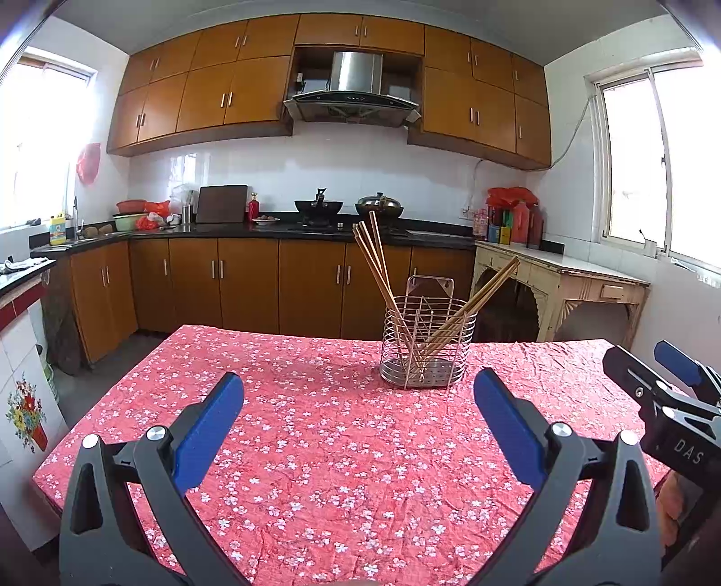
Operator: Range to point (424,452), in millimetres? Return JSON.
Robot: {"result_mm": 289}
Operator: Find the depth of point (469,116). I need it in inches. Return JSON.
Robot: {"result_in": 59.1}
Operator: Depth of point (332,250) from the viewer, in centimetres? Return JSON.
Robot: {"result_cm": 151.1}
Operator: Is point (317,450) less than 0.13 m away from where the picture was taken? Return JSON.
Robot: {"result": false}
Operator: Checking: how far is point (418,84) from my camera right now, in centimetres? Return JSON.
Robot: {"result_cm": 152.1}
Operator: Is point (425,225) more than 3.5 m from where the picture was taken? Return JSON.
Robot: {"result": false}
